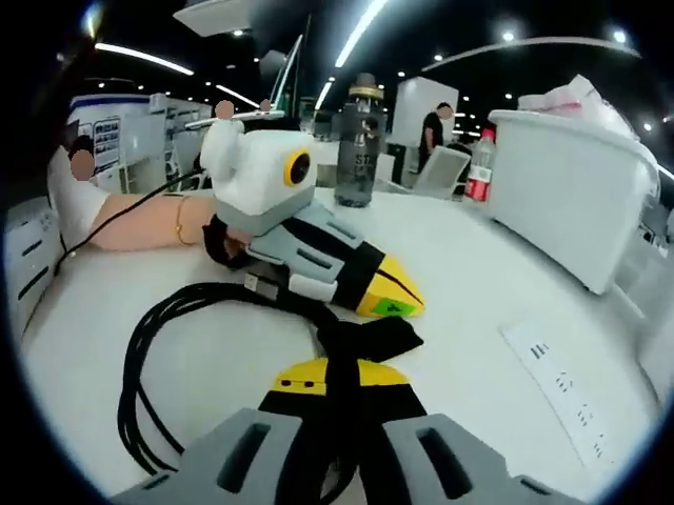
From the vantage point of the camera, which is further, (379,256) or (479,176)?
(479,176)

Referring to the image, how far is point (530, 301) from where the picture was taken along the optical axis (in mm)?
193

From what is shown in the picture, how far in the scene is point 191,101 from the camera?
11.532 ft

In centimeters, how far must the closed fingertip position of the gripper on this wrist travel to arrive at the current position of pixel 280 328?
6.0

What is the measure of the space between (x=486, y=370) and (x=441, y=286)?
0.332 feet

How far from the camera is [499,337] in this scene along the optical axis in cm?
14.7

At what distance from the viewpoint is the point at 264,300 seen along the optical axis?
154 mm

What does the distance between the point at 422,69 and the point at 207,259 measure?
5.350 meters

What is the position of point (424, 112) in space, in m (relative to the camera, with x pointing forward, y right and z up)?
(4.058, 1.704, 3.159)

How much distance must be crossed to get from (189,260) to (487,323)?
29.8 cm

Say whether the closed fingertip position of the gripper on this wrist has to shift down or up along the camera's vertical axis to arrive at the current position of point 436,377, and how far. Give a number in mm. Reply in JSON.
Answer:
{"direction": "down", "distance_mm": 23}

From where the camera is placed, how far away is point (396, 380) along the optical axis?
0.081 meters

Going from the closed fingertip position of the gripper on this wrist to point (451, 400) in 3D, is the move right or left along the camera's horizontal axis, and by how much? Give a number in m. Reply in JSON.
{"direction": "right", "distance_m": 0.050}

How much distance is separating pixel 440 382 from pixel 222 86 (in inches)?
250.76

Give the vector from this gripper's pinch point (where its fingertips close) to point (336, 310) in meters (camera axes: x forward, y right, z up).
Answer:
(0.037, -0.021, 0.012)

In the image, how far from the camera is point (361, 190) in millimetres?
386

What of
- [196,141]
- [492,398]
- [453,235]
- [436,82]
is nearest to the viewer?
[492,398]

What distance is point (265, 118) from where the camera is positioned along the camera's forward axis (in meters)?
0.479

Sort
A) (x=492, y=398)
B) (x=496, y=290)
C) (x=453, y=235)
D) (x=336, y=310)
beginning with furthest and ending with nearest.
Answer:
(x=453, y=235)
(x=496, y=290)
(x=336, y=310)
(x=492, y=398)

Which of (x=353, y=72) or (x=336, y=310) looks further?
(x=353, y=72)

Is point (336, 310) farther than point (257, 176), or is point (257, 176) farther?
point (336, 310)

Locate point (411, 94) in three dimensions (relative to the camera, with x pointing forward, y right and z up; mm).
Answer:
(3949, 1408, 3585)

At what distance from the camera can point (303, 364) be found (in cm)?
9.3

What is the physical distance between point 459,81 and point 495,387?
18.105ft

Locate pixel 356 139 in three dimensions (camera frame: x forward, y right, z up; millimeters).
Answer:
(346, 13, 194)

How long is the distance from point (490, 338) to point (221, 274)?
0.796ft

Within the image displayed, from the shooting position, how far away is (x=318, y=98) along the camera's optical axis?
14.752 ft
